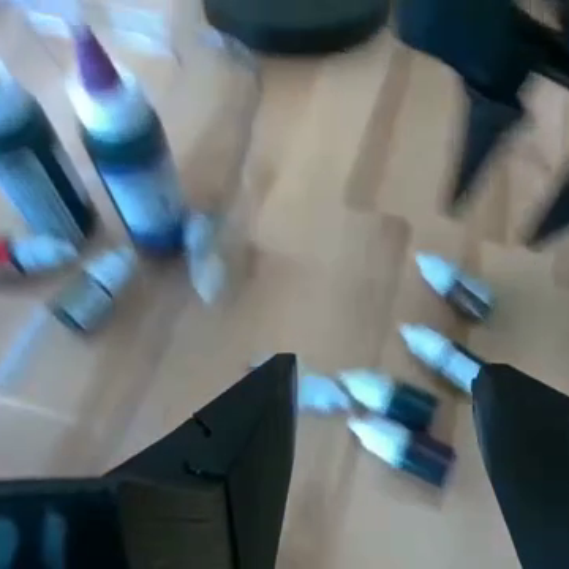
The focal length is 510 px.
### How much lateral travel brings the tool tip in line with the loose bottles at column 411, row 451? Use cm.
Right by 1.9 cm

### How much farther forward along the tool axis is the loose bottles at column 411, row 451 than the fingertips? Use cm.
Approximately 9.0 cm

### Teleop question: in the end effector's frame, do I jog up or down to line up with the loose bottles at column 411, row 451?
Down

